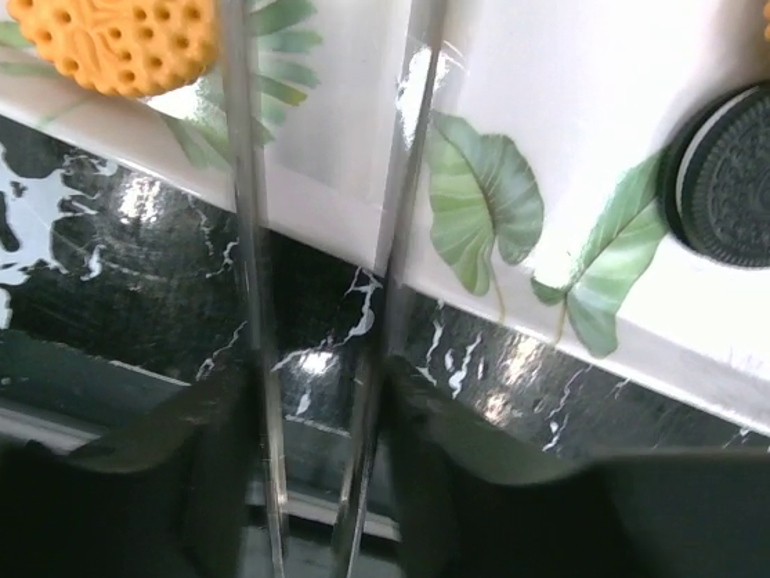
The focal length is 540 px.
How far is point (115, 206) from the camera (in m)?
0.14
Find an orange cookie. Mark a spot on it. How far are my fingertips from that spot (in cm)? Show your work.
Where the fingertips would meet: pixel (322, 358), depth: about 14.9 cm
Orange cookie: pixel (123, 21), depth: about 11.0 cm
Ahead = object depth - fingertip depth = 11.0 - 14.9 = -3.9 cm
Right of the fingertips: about -4.1 cm
Down from the fingertips: about -7.4 cm
Total distance = sqrt(ahead^2 + right^2 + down^2) = sqrt((-3.9)^2 + (-4.1)^2 + (-7.4)^2) = 9.3 cm
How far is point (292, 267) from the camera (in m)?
0.15
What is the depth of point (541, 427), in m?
0.17
